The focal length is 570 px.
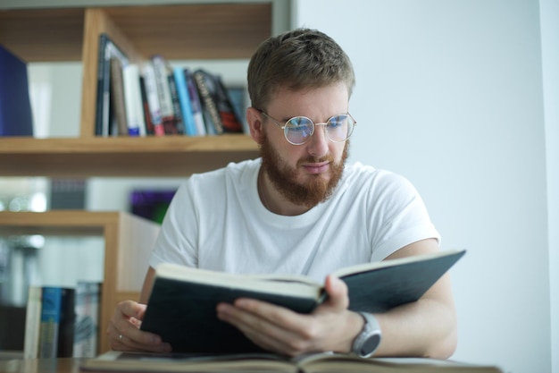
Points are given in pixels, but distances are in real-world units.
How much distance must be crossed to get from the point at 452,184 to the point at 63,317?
125 centimetres

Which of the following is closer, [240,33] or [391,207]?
[391,207]

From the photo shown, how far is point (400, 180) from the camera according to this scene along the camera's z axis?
4.42 ft

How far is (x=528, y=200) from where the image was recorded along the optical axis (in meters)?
1.63

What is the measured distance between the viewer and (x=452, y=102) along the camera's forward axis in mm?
1685

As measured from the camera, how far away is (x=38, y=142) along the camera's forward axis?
5.89 feet

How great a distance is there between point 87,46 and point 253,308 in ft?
4.53

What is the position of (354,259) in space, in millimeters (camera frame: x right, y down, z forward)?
(171, 168, 1310)

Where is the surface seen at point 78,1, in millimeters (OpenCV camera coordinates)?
(-650, -597, 1843)

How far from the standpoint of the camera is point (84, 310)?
175cm

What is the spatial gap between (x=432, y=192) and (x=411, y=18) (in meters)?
0.53

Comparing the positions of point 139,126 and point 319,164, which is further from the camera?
point 139,126

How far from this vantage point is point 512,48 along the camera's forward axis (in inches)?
66.2

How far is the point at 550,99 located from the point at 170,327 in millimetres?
1339

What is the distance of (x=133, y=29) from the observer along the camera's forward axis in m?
2.01

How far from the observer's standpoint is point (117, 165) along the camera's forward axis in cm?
203

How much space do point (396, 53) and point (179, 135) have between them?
0.71 metres

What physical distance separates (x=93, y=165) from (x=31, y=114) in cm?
35

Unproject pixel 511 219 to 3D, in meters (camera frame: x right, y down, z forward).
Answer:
(0.66, 0.09, 1.62)

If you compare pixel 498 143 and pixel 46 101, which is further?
pixel 46 101

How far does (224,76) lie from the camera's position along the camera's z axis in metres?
5.14

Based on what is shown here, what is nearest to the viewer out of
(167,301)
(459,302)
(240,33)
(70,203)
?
(167,301)

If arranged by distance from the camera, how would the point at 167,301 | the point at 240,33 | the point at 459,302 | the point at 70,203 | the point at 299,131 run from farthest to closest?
the point at 70,203 > the point at 240,33 > the point at 459,302 > the point at 299,131 > the point at 167,301
